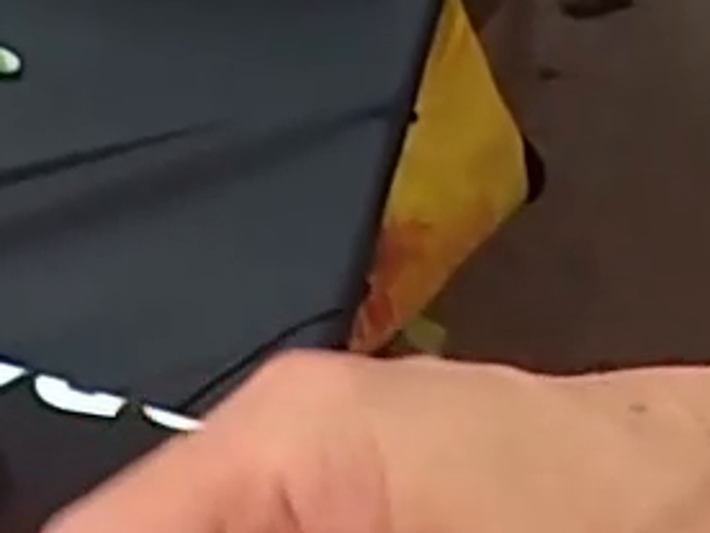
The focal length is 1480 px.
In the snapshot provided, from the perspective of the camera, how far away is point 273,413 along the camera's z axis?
0.24 m

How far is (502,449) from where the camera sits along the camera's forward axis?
0.23 metres

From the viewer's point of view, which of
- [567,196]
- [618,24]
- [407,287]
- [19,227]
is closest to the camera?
[19,227]

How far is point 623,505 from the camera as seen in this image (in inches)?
9.02

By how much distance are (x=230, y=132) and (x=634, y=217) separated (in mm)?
1117

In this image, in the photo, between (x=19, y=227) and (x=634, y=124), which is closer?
(x=19, y=227)

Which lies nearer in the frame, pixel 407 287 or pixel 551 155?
pixel 407 287

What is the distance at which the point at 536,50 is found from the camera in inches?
62.09

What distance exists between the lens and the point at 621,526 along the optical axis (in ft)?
0.75

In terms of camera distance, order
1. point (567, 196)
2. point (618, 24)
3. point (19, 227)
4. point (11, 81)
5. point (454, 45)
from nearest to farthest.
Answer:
point (19, 227) → point (11, 81) → point (454, 45) → point (567, 196) → point (618, 24)

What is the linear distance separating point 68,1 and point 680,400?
36.4cm

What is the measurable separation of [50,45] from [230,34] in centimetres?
8.4

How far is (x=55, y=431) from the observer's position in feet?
1.23

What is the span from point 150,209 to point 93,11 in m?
0.11

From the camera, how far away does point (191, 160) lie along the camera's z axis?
1.547ft

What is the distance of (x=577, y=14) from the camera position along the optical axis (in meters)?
1.67

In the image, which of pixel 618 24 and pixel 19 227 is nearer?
pixel 19 227

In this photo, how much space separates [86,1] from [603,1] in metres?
1.23

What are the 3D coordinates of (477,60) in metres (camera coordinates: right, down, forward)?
(0.064, -0.108, 0.777)

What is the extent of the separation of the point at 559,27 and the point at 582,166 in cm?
19.1

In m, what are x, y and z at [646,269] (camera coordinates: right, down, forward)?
(0.297, 0.001, 1.550)

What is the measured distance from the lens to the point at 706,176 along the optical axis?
1578mm

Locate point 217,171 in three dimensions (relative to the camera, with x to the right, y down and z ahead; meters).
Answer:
(-0.044, -0.031, 0.474)
